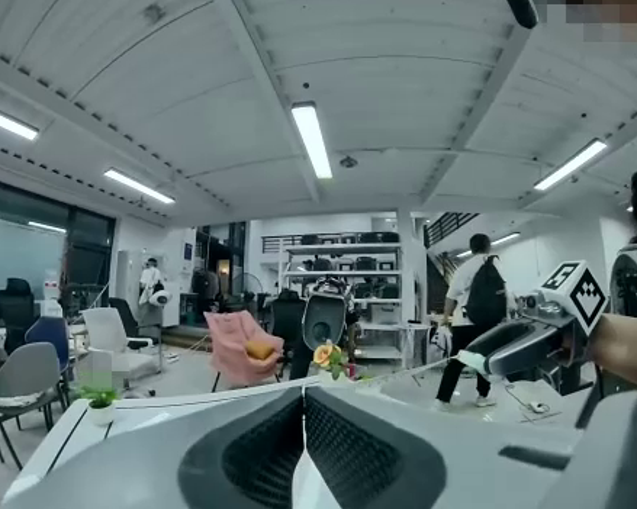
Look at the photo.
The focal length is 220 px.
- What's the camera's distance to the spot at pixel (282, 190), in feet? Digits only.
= 12.8
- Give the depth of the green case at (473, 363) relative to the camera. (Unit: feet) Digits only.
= 0.8
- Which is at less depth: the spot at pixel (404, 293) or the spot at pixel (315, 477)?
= spot at pixel (315, 477)
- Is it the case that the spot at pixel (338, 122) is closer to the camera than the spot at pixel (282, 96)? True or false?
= false
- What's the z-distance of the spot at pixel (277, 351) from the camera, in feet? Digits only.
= 6.9
